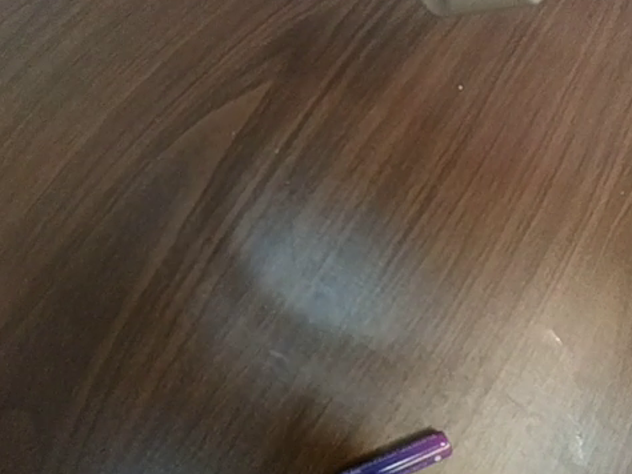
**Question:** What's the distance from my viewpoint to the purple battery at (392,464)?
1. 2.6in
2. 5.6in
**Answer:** 2

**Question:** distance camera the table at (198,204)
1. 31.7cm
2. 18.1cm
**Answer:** 2

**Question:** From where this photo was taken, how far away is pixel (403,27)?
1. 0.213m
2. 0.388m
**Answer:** 1

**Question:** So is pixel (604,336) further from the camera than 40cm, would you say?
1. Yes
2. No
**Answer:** 2

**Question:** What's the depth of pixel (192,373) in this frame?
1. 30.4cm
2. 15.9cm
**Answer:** 2

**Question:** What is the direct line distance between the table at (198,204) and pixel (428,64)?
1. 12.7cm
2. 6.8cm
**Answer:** 1

